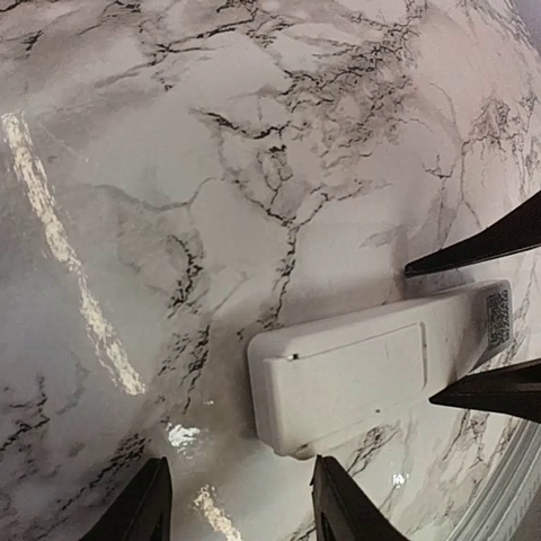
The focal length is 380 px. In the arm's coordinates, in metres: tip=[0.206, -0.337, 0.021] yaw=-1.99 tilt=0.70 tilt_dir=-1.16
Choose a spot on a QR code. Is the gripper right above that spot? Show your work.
QR code: pixel (497, 303)
Where the gripper would land: (220, 460)
Error right in the image ~ 0.131 m
Error up in the image ~ 0.043 m
Image right, in the arm's axes = (cos(yaw), sin(yaw)) = (cos(-1.99), sin(-1.99)) = (-0.407, -0.913)
Image up, in the arm's axes = (-sin(yaw), cos(yaw)) = (0.913, -0.407)
Move = error right * image right + error up * image up = 0.131 * (-0.407, -0.913) + 0.043 * (0.913, -0.407) = (-0.014, -0.137) m
Goal = tip + move = (0.206, -0.337) + (-0.014, -0.137) = (0.192, -0.474) m
Length of the move = sqrt((-0.014)**2 + (-0.137)**2) = 0.138 m
Lined up (within 0.02 m)? 0.138 >= 0.02, so no
